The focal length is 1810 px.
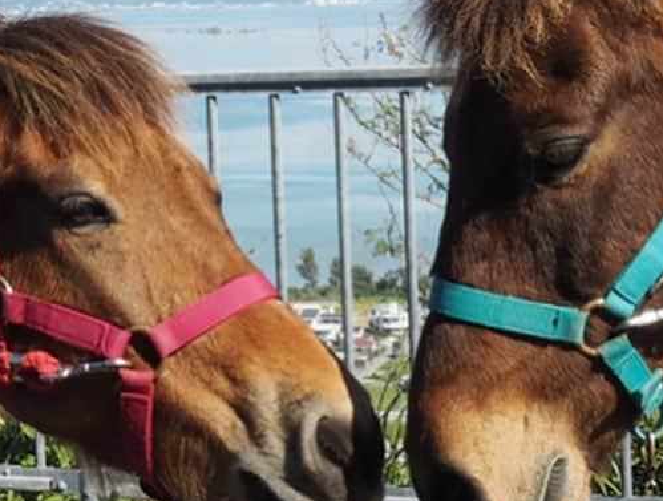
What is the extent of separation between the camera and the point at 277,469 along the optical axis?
3.30 m

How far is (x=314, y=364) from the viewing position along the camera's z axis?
3344mm

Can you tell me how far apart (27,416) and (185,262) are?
1.47 feet

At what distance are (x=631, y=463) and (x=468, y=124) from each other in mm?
3283

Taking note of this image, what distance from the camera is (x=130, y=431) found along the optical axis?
338 centimetres

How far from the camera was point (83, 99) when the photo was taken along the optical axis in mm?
3373

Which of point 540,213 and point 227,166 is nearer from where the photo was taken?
point 540,213

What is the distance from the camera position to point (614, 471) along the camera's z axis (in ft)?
21.2

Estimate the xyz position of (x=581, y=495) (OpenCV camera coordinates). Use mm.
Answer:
(471, 462, 3432)

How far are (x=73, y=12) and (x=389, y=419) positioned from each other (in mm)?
3709

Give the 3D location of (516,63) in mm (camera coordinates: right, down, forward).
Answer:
(339, -344, 3338)

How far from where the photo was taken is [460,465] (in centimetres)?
334

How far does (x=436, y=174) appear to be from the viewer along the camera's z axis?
689 cm

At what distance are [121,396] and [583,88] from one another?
3.35ft

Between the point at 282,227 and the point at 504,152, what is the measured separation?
3.28 metres

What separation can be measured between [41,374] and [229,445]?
37 centimetres

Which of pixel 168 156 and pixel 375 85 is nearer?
pixel 168 156

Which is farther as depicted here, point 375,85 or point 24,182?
point 375,85

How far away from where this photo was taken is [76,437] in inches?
137

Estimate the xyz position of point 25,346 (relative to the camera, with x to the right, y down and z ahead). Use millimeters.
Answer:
(-569, 178, 3367)

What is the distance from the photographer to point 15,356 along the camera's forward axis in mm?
3346
